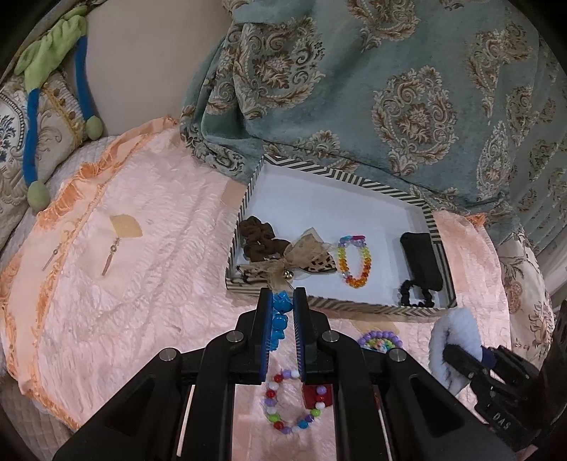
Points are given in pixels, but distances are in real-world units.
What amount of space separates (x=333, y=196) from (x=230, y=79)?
0.285 m

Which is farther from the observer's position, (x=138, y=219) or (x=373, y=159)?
(x=373, y=159)

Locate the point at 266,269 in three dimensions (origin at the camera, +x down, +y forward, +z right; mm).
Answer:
(32, 220, -18)

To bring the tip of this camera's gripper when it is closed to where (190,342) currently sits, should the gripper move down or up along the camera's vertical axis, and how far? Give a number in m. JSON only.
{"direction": "down", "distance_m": 0.072}

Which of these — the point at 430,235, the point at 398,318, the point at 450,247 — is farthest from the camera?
the point at 450,247

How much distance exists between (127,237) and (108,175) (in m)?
0.166

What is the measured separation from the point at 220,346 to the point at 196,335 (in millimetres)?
157

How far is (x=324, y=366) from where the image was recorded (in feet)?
0.216

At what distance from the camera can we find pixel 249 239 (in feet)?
0.833

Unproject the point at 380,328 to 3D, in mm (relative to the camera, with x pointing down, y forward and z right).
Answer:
(115, 241, 123)

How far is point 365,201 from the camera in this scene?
370 mm

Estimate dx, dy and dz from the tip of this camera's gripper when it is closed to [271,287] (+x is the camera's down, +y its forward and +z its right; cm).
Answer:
(1.4, 8.0, -1.2)

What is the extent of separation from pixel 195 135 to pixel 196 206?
16.9 cm

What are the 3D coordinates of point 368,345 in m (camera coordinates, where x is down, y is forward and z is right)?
(0.125, 0.220, 0.099)

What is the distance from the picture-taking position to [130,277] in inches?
8.72

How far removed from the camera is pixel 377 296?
269 mm

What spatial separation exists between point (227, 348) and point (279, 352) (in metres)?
0.160

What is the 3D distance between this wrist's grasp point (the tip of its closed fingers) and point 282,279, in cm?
9.7

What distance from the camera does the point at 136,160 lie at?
326 millimetres

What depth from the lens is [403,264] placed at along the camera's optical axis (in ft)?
1.009

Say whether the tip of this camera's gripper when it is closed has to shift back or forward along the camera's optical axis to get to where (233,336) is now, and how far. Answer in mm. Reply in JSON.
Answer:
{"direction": "back", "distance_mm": 55}

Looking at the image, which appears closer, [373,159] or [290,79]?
[290,79]

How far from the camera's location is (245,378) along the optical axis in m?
0.063

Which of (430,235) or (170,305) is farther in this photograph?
(430,235)

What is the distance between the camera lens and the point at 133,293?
0.691 ft

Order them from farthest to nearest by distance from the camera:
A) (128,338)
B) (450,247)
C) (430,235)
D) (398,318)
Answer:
(450,247) → (430,235) → (398,318) → (128,338)

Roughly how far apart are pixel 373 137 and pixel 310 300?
33.1 cm
